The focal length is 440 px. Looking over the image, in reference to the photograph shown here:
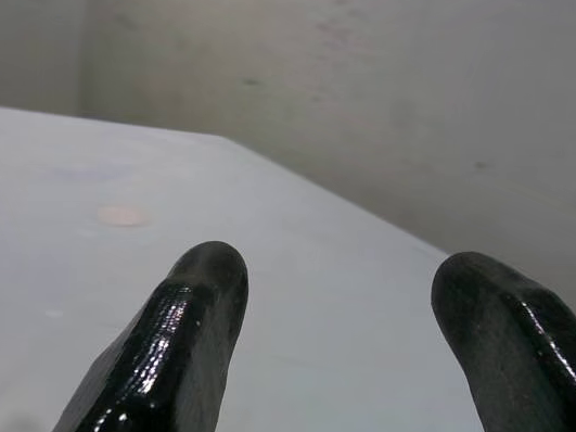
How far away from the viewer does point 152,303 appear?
0.071 meters

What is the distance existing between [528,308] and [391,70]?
32.49 inches

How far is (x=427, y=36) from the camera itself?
794mm

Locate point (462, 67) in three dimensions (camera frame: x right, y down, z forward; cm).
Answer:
(31.4, -26.6, 78.1)

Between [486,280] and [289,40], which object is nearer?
[486,280]

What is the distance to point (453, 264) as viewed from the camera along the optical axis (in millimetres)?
93

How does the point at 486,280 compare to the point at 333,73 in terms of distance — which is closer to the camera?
the point at 486,280

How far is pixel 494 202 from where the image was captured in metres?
0.783

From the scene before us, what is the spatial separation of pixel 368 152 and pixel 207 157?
0.309 meters

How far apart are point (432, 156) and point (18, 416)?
73.9 centimetres

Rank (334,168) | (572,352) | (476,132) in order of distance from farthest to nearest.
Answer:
1. (334,168)
2. (476,132)
3. (572,352)

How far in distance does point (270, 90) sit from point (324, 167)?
0.805 ft

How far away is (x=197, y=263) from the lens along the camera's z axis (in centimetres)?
8.8

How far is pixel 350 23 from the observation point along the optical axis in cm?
86.7

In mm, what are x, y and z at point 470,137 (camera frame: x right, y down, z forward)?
(330, -143, 783)

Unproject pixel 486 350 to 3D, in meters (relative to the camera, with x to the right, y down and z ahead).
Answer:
(0.036, 0.024, 0.078)

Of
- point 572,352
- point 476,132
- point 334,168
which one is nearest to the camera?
point 572,352

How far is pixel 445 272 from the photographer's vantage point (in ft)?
0.315

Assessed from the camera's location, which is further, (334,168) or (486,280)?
(334,168)

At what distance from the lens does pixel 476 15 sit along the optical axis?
77.9 cm

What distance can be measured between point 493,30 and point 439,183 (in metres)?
0.288

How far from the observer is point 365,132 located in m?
0.865
